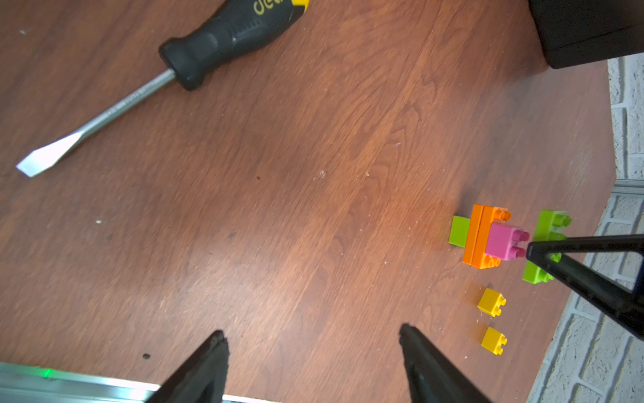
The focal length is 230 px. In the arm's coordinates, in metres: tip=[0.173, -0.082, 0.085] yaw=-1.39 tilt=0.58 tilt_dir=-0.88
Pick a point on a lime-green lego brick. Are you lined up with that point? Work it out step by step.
Lime-green lego brick: pixel (459, 221)
Where the gripper would land: (262, 260)
Gap right in the picture ≈ 0.231 m
Gap up in the picture ≈ 0.000 m
Picture right, in the arm's axes = (cos(yaw), sin(yaw)) = (cos(-1.39), sin(-1.39)) = (0.180, -0.984)
Picture up, in the arm's axes = (-sin(yaw), cos(yaw)) = (0.984, 0.180)
Move = gap right × picture right + gap up × picture up = 0.231 × (0.180, -0.984) + 0.000 × (0.984, 0.180) = (0.042, -0.227) m
Goal = tip + move = (0.173, -0.082) + (0.042, -0.227) = (0.215, -0.309) m
Distance to move = √(0.042² + (-0.227)²) = 0.231 m
Lined up (within 0.02 m)? 0.231 ≥ 0.02, so no
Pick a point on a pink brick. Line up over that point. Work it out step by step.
Pink brick: pixel (506, 235)
Where the gripper would land: (262, 260)
Gap right in the picture ≈ 0.240 m
Gap up in the picture ≈ -0.005 m (as if seen from straight overhead; perspective puts the point's pixel above the landing spot)
Picture right, in the arm's axes = (cos(yaw), sin(yaw)) = (cos(-1.39), sin(-1.39)) = (0.180, -0.984)
Picture up, in the arm's axes = (-sin(yaw), cos(yaw)) = (0.984, 0.180)
Move = gap right × picture right + gap up × picture up = 0.240 × (0.180, -0.984) + (-0.005) × (0.984, 0.180) = (0.038, -0.237) m
Goal = tip + move = (0.173, -0.082) + (0.038, -0.237) = (0.211, -0.319) m
Distance to move = √(0.038² + (-0.237)²) = 0.240 m
Lined up before the move (within 0.02 m)? 0.240 ≥ 0.02, so no
